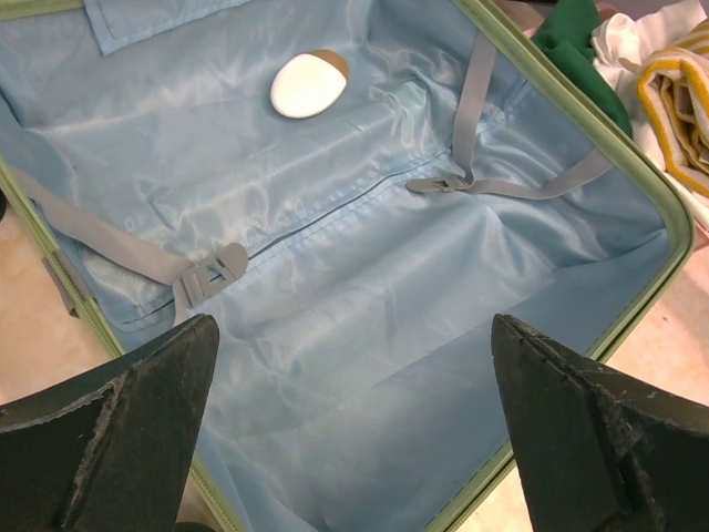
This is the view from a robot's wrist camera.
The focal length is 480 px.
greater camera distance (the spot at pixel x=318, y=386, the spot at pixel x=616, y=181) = The spot at pixel x=616, y=181.
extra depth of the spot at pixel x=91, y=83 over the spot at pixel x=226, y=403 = 55 mm.
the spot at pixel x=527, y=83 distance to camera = 443 mm.
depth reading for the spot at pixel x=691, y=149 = 445 mm.
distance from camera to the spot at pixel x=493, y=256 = 447 mm.
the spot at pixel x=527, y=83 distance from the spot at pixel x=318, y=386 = 332 mm.
